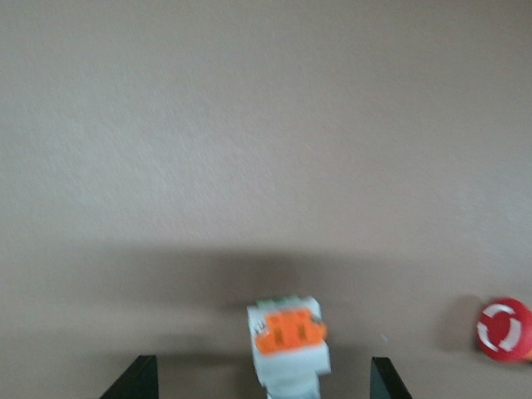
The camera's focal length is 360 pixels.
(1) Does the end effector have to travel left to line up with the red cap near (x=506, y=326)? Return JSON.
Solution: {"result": false}
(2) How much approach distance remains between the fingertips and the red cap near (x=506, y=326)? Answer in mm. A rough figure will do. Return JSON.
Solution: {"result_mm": 49}
